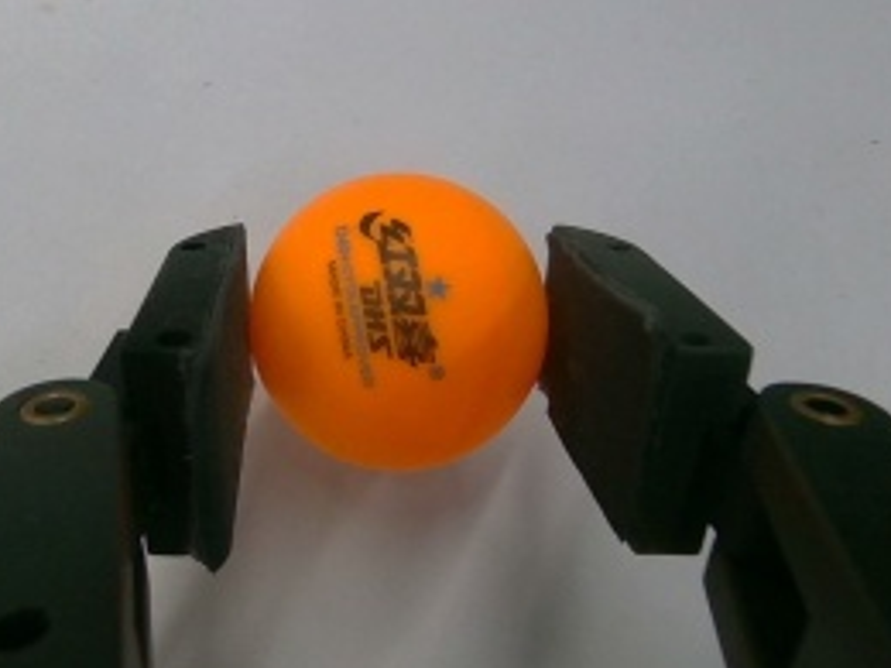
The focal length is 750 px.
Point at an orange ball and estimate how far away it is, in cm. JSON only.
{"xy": [395, 313], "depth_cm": 8.2}
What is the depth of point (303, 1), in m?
0.169
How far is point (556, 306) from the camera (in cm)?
10.5
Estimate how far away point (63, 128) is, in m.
0.147
